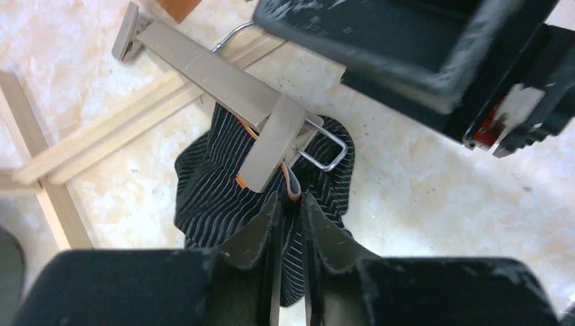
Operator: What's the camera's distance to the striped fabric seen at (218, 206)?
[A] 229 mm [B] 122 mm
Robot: [A] 229 mm
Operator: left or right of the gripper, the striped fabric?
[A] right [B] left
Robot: [B] left
